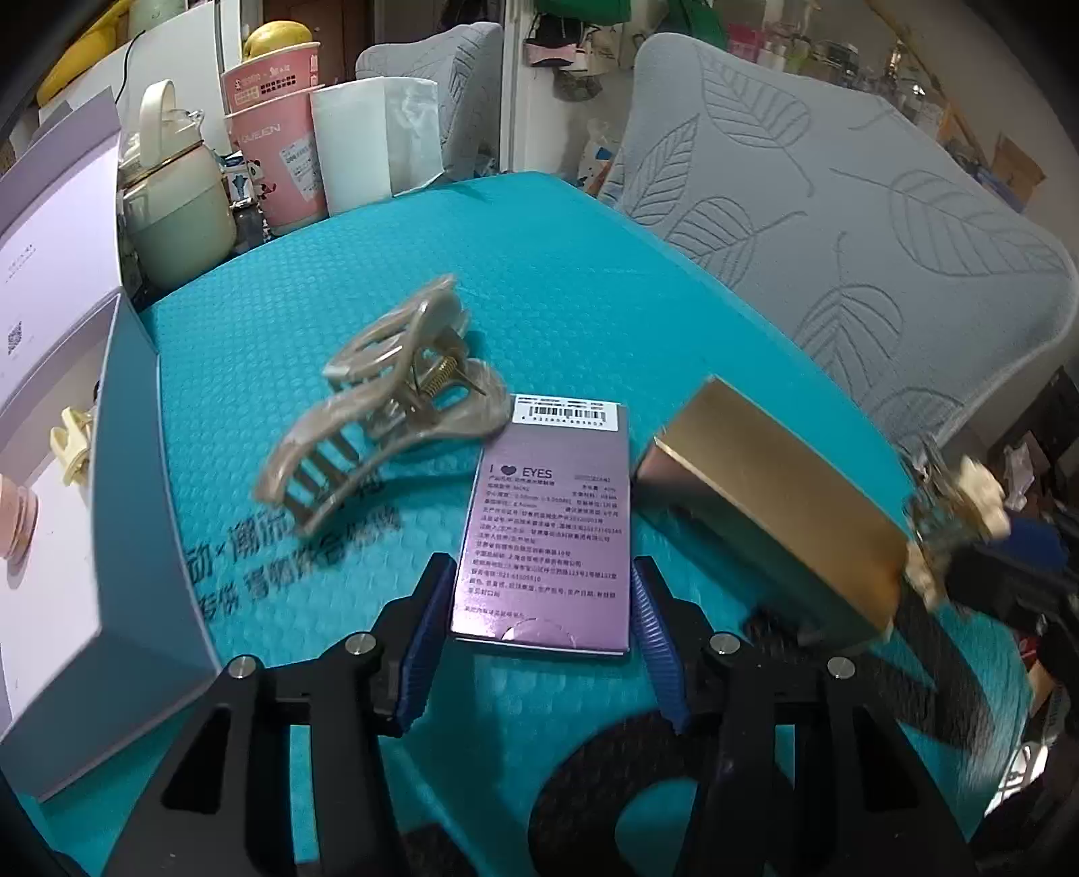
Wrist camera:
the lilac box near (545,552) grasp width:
5 centimeters
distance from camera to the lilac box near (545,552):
12 centimeters
